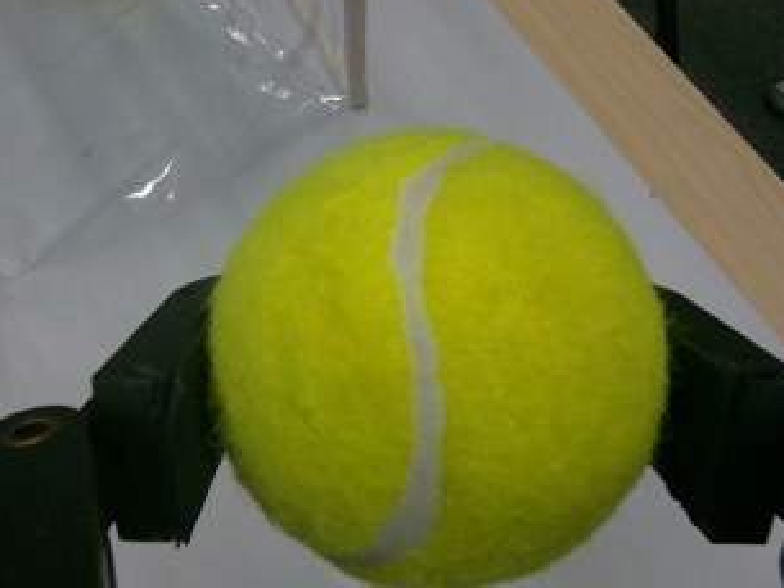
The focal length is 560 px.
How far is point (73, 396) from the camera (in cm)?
26.1
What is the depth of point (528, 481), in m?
0.060
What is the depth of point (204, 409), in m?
0.077
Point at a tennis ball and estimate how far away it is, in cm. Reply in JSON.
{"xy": [438, 345], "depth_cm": 6.0}
